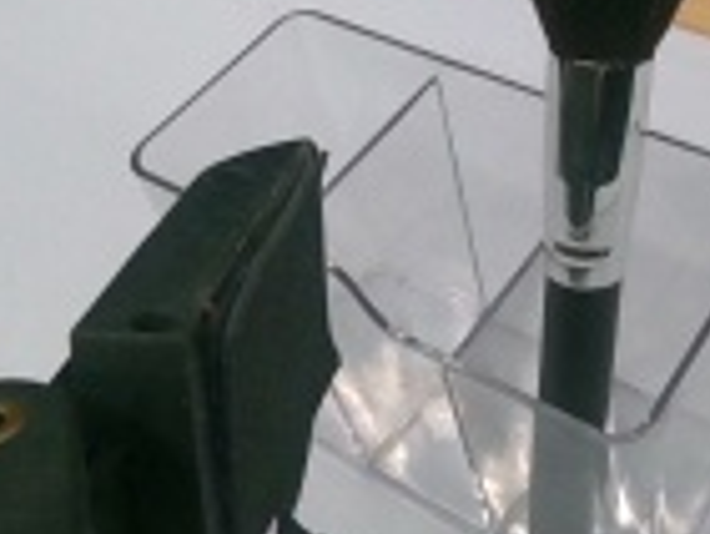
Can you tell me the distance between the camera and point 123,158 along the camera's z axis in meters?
0.40

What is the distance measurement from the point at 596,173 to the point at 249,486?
14.6 cm

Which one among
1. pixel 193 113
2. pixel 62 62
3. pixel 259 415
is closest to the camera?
pixel 259 415

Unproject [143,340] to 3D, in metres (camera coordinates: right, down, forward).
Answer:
(-0.013, 0.005, 0.073)

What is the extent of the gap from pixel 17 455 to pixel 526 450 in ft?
0.54

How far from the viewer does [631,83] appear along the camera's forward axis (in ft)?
0.67

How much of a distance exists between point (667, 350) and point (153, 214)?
7.49 inches

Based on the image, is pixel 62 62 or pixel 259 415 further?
pixel 62 62

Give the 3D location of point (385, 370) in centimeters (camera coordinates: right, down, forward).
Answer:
(0.7, 2.2, 23.9)

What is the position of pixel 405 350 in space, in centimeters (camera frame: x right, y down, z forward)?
(1.1, 1.7, 22.3)

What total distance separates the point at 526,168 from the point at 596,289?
0.134 ft

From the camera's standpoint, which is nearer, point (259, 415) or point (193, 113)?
point (259, 415)

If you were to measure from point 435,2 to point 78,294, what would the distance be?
0.17 m

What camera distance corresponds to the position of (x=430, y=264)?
292 mm

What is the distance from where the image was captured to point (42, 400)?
0.246ft

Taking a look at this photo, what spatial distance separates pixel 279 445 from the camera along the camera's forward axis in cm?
9.0

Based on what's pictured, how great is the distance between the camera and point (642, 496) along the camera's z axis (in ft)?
0.70

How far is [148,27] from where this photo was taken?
0.45 m

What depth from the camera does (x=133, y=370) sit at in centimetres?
7.4

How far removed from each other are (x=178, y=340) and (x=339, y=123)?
21.7 cm

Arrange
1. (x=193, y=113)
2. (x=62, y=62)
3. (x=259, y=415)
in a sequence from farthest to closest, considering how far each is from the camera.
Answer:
1. (x=62, y=62)
2. (x=193, y=113)
3. (x=259, y=415)

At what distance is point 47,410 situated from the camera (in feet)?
0.24
